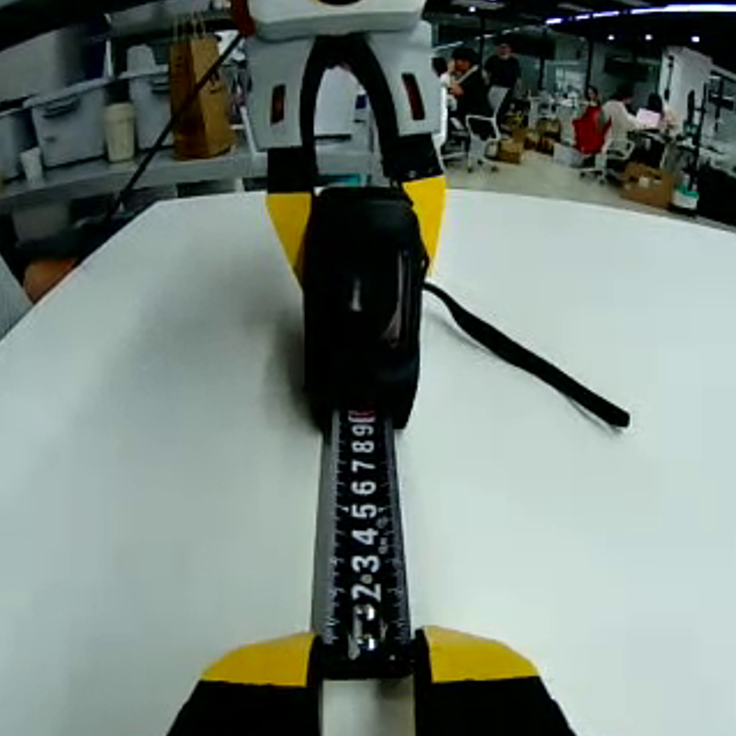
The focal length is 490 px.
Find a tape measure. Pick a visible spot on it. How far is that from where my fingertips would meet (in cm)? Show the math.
Where the fingertips would meet: at (392, 623), depth: about 12.5 cm
Tape measure: at (363, 626), depth: about 11.9 cm
Forward = object depth - fingertip depth = 11.9 - 12.5 = -0.6 cm
Right of the fingertips: about -0.8 cm
Down from the fingertips: about -0.2 cm
Total distance = sqrt(forward^2 + right^2 + down^2) = sqrt((-0.6)^2 + (-0.8)^2 + (-0.2)^2) = 1.0 cm
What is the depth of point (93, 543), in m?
0.15
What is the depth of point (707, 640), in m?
0.12
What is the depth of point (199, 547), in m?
0.15
